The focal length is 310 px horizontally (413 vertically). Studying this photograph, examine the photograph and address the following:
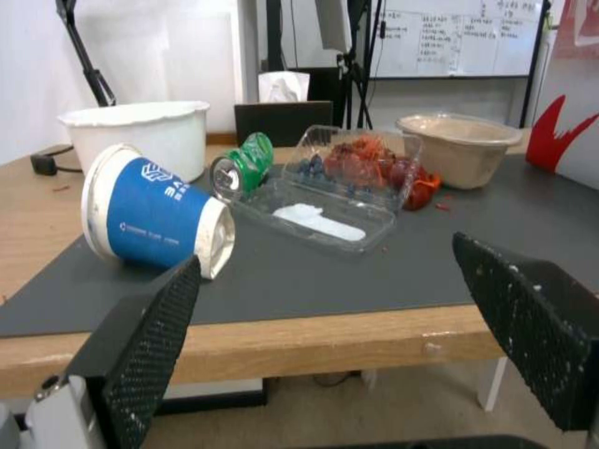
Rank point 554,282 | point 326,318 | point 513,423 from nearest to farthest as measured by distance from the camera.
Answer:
point 554,282 → point 326,318 → point 513,423

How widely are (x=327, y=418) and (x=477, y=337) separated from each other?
38.00 inches

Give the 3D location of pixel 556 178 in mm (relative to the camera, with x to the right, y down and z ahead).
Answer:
(431, -61, 502)

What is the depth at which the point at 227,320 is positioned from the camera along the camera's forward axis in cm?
24.1

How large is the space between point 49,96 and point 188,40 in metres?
0.371

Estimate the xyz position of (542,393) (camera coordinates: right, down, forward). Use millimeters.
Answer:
(61, 31, 74)

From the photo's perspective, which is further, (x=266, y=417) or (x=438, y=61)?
(x=438, y=61)

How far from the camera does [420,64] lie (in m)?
2.498

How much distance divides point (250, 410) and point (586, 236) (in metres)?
1.047

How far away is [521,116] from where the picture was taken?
114.03 inches

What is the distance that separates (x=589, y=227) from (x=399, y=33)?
241.0cm

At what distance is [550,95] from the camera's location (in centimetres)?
52.9

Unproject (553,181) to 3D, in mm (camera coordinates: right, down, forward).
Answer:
(418, -56, 490)

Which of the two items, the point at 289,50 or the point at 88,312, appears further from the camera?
the point at 289,50

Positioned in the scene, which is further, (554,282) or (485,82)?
(485,82)

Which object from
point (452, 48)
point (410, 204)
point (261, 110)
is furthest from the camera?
point (452, 48)

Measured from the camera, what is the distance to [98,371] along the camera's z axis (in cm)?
6.6

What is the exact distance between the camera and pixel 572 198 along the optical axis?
42.7 centimetres

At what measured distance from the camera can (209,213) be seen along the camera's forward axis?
0.890 feet

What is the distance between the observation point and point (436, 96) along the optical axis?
9.056 feet

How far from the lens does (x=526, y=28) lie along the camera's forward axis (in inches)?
98.45

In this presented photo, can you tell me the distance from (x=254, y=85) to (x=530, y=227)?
75.4cm

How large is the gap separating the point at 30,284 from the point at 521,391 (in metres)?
1.479
